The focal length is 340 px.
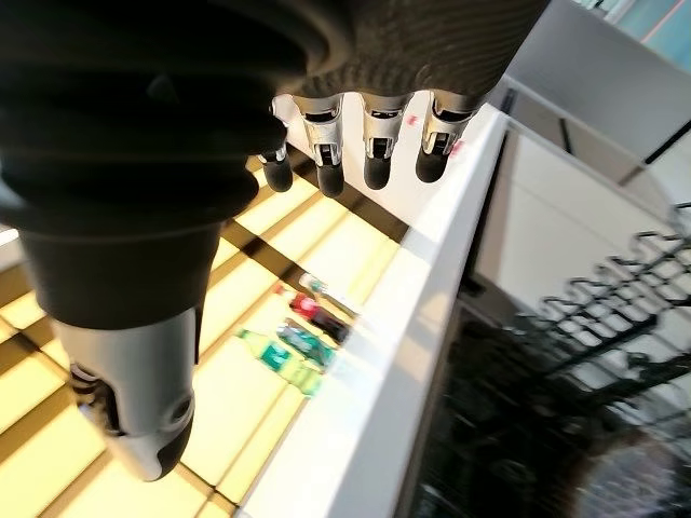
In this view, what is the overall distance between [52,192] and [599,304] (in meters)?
0.44

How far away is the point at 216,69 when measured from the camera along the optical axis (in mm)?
51

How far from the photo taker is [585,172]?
34.73 inches

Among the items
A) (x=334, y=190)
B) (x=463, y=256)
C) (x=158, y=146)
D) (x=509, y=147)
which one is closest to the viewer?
(x=158, y=146)

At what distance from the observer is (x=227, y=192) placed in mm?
62

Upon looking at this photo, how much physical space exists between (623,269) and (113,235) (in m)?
0.41

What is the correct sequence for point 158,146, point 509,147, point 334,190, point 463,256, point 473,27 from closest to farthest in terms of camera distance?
point 158,146 → point 473,27 → point 334,190 → point 463,256 → point 509,147

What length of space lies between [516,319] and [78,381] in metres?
0.45

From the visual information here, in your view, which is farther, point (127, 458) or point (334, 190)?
point (334, 190)

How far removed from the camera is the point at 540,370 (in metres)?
0.43

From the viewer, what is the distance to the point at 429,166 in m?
0.17

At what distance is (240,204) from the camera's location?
2.58 inches

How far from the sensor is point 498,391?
0.48 metres

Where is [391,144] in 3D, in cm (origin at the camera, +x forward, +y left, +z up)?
(16.5, -3.0, 6.3)

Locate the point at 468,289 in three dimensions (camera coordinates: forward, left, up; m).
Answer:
(0.468, -0.190, -0.021)

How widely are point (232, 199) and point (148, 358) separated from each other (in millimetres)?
35

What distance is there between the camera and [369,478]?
0.728ft

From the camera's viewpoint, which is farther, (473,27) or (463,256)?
(463,256)

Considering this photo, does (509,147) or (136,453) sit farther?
(509,147)

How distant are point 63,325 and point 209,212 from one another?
0.03 m

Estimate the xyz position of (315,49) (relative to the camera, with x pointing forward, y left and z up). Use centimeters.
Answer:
(6.3, 0.3, 4.1)

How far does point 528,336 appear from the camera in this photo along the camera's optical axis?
0.42 meters
